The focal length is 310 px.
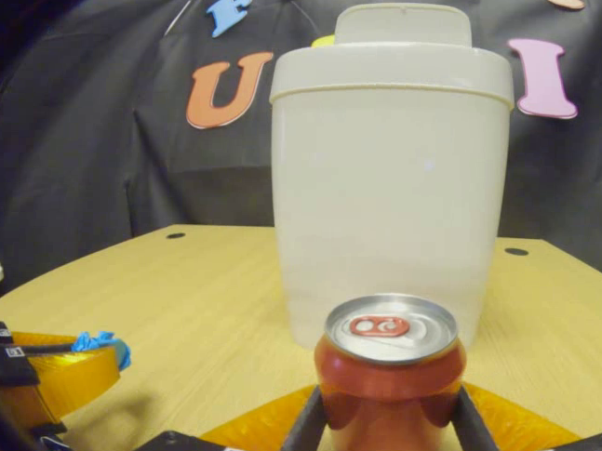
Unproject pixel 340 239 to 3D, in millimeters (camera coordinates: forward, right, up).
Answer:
(232, 30, -12)

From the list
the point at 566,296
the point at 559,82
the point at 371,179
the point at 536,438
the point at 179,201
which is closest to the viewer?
the point at 536,438

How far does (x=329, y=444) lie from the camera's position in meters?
0.146

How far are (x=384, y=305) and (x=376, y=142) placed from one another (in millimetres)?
135

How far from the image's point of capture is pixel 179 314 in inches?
13.54

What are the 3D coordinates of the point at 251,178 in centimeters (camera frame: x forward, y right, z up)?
(85.8, -14.9, 15.6)

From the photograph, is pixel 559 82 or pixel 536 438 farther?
pixel 559 82

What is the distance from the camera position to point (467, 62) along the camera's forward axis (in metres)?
0.165

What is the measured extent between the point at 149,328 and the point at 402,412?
0.325 m

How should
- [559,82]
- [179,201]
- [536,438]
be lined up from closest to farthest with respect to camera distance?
1. [536,438]
2. [559,82]
3. [179,201]

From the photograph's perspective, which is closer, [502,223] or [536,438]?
[536,438]

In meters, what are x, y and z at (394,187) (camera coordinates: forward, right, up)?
(0.207, 0.066, 0.032)

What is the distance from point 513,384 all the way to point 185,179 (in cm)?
102.7

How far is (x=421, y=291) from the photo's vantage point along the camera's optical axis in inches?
8.69

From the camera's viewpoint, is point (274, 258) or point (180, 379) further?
point (274, 258)

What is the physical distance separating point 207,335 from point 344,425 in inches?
9.19

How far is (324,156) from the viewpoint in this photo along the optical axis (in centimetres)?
22.0

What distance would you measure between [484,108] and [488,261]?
0.141m

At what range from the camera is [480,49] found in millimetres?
156

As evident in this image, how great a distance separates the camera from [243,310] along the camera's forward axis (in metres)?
0.352

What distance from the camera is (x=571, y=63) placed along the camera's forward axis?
0.431m

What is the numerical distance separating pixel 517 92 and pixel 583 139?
0.225 metres

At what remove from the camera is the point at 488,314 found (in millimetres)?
289
